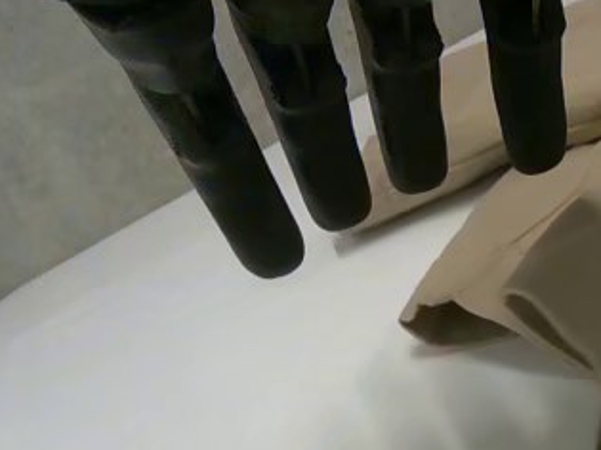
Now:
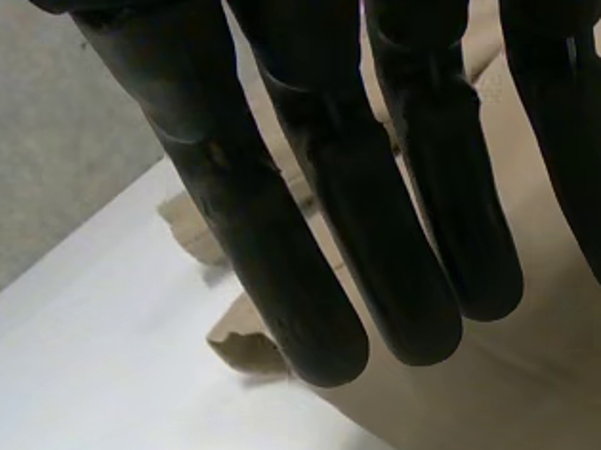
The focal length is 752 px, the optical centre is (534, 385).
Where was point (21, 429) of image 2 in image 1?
[151, 363]
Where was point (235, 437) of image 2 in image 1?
[373, 424]
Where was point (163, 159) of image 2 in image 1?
hidden
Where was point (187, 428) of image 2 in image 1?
[323, 402]
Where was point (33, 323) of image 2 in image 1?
[168, 259]
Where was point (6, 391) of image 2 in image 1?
[137, 321]
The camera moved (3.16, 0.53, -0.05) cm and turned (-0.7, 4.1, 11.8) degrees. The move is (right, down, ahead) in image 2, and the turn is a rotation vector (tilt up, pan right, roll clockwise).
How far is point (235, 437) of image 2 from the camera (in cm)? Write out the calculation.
Same point in image 1: (373, 424)
Lens distortion: small
Corrected for the turn = (373, 424) rotated by (0.7, -4.1, -11.8) degrees = (327, 454)
Parallax in x = 327 - 235 = 92 px
Pixels from centre = 327 - 534 = -207 px
Depth = (focal length · move right - pixels from centre · move ahead) / parallax = (752 · 3.16 - (-207) · (-0.05)) / 92 = (2376.32 - 10.35) / 92 = 2365.97 / 92 = 25.7 cm
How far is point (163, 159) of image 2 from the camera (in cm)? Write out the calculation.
Same point in image 1: hidden, so can't triangulate
Depth by eye ≈ 65.3 cm
